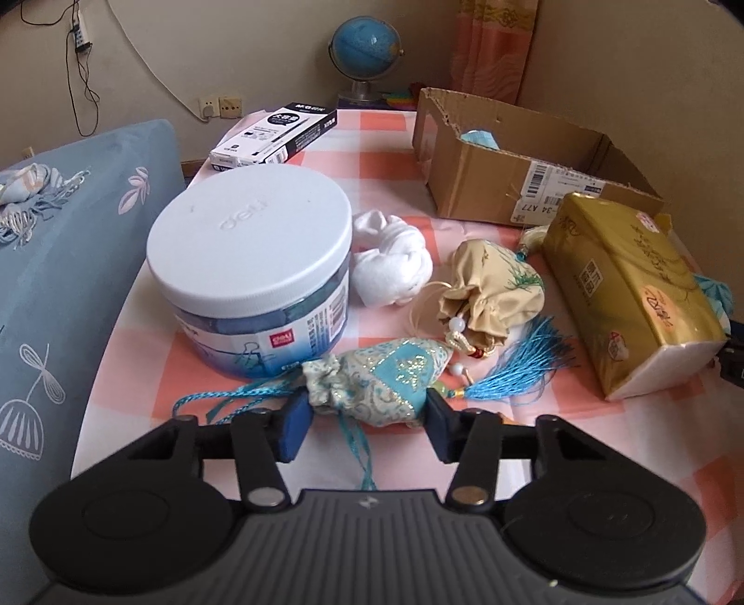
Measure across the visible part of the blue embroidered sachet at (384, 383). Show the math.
True size ≈ 3.4 cm
Edges: (379, 343), (391, 424)
Apparent size = sqrt((391 - 379)^2 + (424 - 343)^2) = 82 px
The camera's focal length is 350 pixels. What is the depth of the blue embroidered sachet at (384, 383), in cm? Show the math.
Distance from the camera = focal length * true size / apparent size = 350 * 3.4 / 82 = 14.5 cm
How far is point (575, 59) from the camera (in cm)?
45.4
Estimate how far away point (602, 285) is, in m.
0.174
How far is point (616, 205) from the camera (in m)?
0.202
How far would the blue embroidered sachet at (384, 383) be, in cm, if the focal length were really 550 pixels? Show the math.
Distance from the camera = focal length * true size / apparent size = 550 * 3.4 / 82 = 22.8 cm
